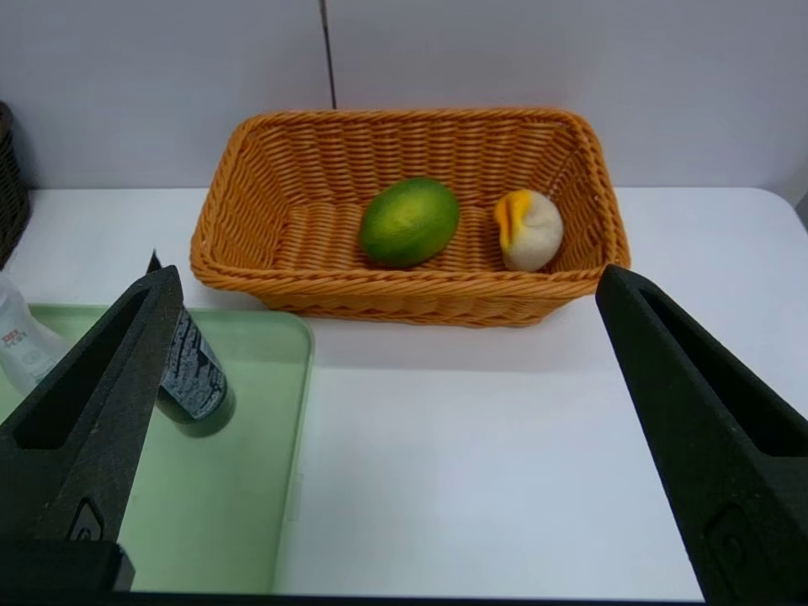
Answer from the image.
Question: Which image half, right or left, should the arm drop a lid in so it shares a side with the part of the green tray located at <203, 523>?
a: right b: left
Answer: b

Question: Moving sideways, through which edge could the green tray located at <203, 523> leave the frame after the shorter trip: right or left?
a: left b: right
Answer: a

